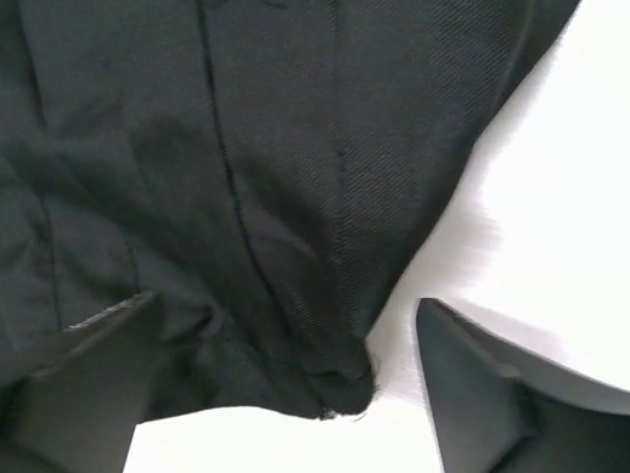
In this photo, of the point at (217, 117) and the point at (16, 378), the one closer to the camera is the point at (16, 378).
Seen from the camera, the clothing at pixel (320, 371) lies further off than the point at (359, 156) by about 5 cm.
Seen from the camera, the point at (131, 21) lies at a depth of 20 cm.
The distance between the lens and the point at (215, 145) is 19 cm.
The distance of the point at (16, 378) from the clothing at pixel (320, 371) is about 14 cm.
